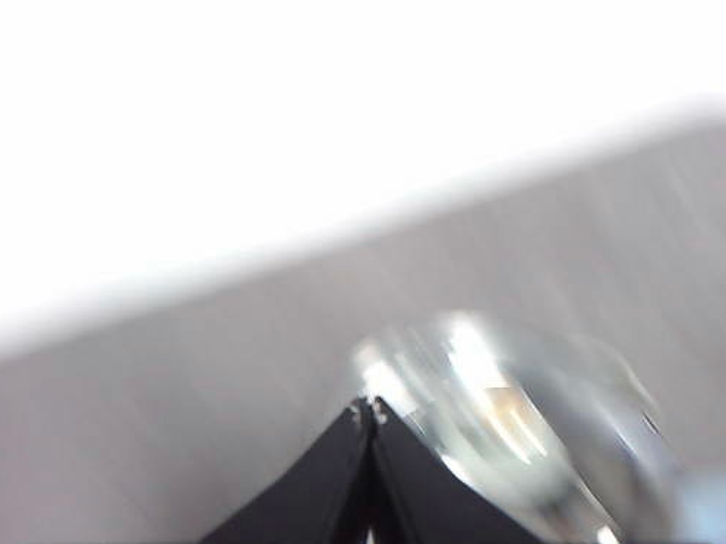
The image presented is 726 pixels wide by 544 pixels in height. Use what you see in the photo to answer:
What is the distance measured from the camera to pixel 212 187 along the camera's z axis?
818mm

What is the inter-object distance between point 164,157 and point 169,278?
156 mm

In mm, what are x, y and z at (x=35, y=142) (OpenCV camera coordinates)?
(-341, -135, 702)

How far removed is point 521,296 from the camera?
76.7 cm

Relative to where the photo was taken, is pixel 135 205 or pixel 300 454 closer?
pixel 300 454

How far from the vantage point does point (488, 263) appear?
808 mm

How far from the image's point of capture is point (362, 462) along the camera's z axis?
0.358ft

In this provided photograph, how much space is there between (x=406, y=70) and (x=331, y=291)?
301 mm

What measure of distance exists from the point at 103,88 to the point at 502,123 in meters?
0.537

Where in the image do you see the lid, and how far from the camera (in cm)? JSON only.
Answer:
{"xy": [518, 416], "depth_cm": 40.9}

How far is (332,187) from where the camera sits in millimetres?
896

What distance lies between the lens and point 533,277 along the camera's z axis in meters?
0.790

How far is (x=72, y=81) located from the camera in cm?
69.0

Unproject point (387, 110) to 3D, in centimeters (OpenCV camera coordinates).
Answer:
(3.1, -21.0, 86.8)

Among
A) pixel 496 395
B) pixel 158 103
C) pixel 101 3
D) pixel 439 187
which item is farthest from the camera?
pixel 439 187

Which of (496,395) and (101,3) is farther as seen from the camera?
(101,3)

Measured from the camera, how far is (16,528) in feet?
1.903

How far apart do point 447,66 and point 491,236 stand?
0.230 meters
